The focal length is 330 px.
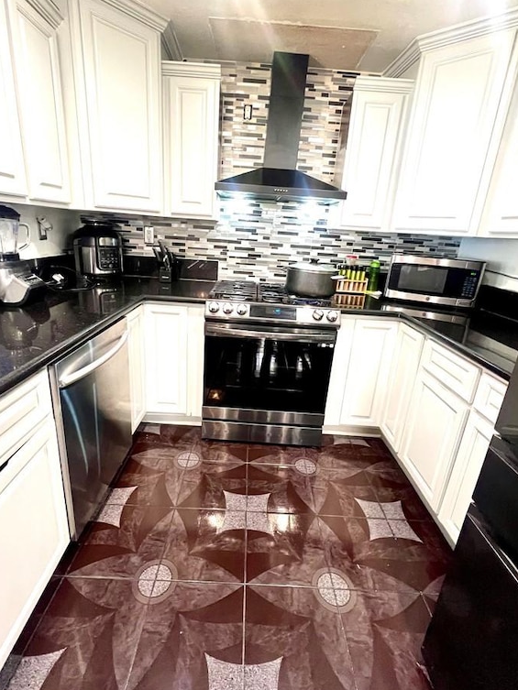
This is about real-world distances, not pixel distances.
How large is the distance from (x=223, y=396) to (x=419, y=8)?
2306 mm

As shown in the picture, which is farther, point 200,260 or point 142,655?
point 200,260

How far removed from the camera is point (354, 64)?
2141 millimetres

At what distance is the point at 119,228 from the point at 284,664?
261 cm

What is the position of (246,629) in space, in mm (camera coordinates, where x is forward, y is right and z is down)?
(1213, -47, 1017)

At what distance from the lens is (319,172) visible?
2.41 metres

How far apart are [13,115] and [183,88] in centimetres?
106

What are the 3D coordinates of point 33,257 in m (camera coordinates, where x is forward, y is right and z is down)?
(1.90, -1.33, -0.52)

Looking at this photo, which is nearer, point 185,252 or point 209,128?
point 209,128

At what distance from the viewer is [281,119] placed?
213 centimetres

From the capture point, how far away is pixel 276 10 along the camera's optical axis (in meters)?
1.64

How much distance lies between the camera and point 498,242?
7.07 feet

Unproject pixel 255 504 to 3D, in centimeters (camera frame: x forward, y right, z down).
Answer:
(176, -2, 83)

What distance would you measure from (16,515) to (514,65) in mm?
2846

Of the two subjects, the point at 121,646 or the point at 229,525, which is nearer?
the point at 121,646

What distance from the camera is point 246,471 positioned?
78.4 inches

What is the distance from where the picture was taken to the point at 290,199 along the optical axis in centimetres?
228

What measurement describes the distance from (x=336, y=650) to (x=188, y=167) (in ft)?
8.24

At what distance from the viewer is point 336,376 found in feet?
7.27

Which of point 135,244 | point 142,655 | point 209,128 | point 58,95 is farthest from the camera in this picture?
point 135,244

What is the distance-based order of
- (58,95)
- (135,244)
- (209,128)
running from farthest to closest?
(135,244)
(209,128)
(58,95)

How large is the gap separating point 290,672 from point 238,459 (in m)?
1.07

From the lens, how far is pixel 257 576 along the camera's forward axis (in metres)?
1.40
